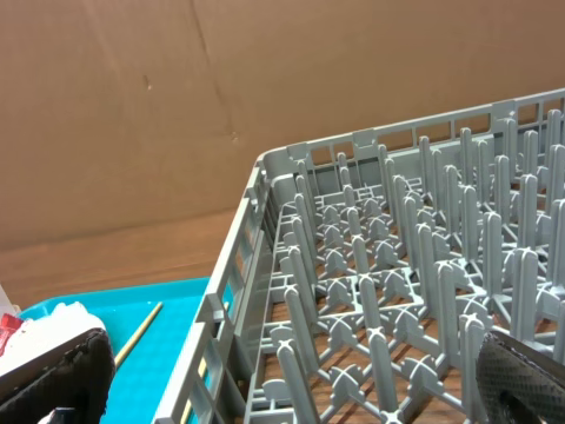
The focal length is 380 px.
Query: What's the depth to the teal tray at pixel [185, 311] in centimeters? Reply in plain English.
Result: Along the camera's viewing axis, the teal tray at pixel [185, 311] is 42.6 cm out.
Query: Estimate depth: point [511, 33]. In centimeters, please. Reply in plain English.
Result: As far as I can tell, point [511, 33] is 50.0 cm from the camera.
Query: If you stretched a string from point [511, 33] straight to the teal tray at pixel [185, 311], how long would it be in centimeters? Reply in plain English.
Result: From point [511, 33] to the teal tray at pixel [185, 311] it is 54.9 cm.
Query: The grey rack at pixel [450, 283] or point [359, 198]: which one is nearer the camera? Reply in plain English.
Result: Weighing the grey rack at pixel [450, 283] against point [359, 198] for camera distance, the nearer is the grey rack at pixel [450, 283].
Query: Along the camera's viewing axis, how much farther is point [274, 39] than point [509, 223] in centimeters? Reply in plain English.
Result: The distance from the camera to point [274, 39] exceeds that to point [509, 223] by 13.0 cm.
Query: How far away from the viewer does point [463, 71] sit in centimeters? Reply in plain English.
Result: Point [463, 71] has a depth from the camera of 52.6 cm.
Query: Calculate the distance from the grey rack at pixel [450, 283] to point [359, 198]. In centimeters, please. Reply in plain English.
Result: The segment joining the grey rack at pixel [450, 283] and point [359, 198] has a length of 28.5 cm.
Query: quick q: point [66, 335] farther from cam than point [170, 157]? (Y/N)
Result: N
